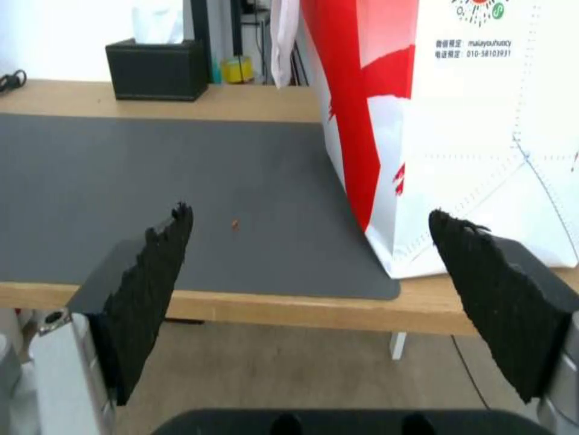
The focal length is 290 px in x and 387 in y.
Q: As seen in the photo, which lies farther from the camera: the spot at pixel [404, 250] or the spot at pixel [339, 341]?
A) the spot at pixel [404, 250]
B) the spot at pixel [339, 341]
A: B) the spot at pixel [339, 341]
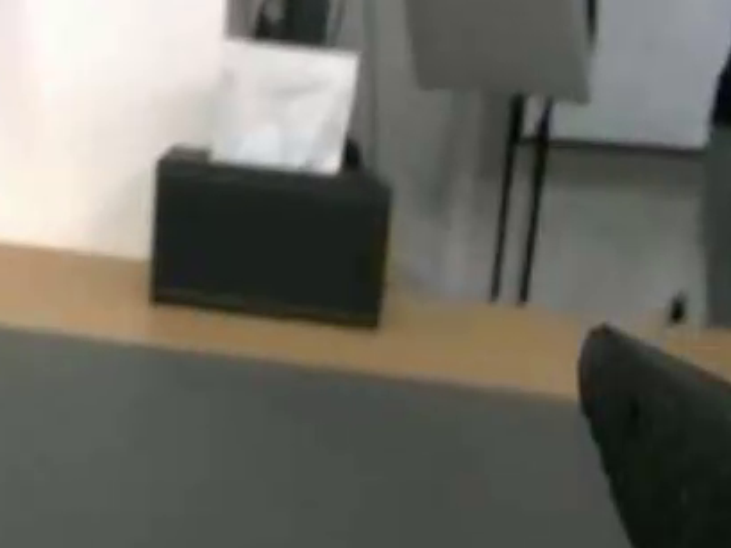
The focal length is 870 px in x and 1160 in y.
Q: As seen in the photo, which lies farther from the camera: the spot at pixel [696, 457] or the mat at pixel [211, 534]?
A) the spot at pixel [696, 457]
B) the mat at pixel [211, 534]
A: B) the mat at pixel [211, 534]
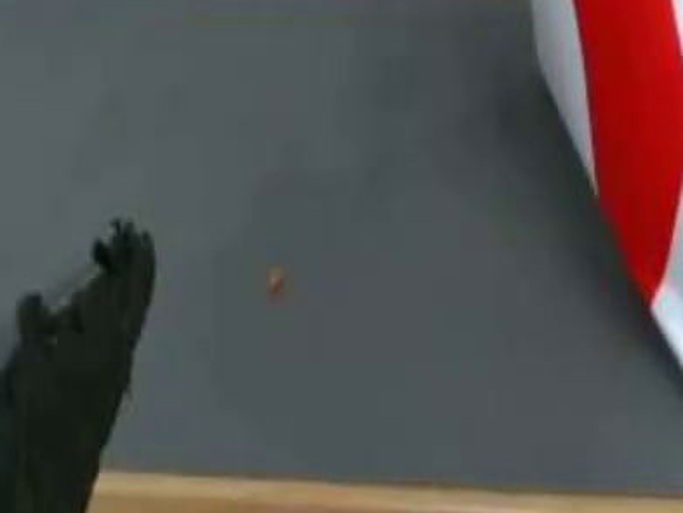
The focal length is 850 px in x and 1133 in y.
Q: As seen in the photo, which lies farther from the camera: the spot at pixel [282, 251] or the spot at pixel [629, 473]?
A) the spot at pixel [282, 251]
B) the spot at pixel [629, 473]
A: A) the spot at pixel [282, 251]
